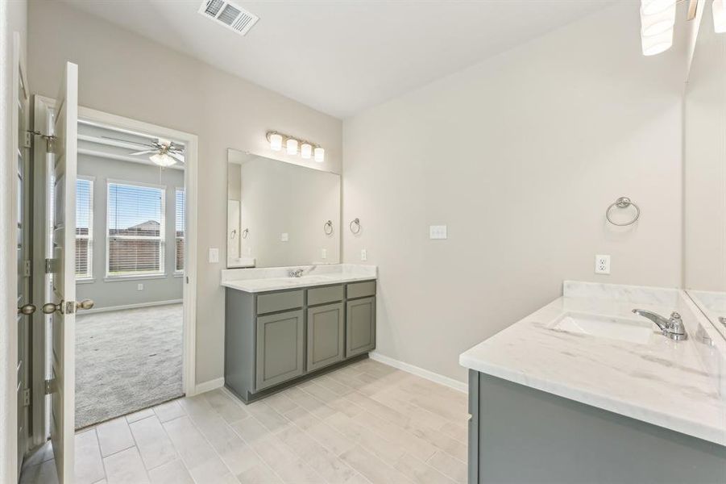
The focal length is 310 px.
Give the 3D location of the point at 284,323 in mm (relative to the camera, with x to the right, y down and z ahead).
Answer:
(-654, 670, 2557)

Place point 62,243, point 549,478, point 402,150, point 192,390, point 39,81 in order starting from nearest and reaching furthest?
point 549,478 → point 62,243 → point 39,81 → point 192,390 → point 402,150

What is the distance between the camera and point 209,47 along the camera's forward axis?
2.37m

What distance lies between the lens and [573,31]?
207 centimetres

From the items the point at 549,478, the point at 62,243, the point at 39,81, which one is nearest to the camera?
the point at 549,478

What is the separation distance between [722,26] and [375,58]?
2029 millimetres

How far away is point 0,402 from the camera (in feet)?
2.75

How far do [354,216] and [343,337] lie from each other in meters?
1.32

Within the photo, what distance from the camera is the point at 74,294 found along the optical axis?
140 centimetres

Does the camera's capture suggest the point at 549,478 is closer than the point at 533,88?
Yes

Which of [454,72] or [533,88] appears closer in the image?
[533,88]

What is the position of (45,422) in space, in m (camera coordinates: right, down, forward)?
(-1.95, 1.11, 1.90)

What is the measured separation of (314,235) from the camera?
3471 millimetres

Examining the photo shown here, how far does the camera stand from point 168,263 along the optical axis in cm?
628

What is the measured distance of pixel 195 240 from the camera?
250cm

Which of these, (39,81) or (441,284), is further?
(441,284)

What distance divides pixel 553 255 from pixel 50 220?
318 centimetres

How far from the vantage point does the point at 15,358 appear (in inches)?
40.9

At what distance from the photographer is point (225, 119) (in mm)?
2711

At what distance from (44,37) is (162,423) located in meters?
2.56

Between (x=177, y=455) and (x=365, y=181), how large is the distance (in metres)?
2.74

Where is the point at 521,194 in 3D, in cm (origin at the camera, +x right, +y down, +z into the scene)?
(119, -36, 231)

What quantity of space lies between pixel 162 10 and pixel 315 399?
2927 mm
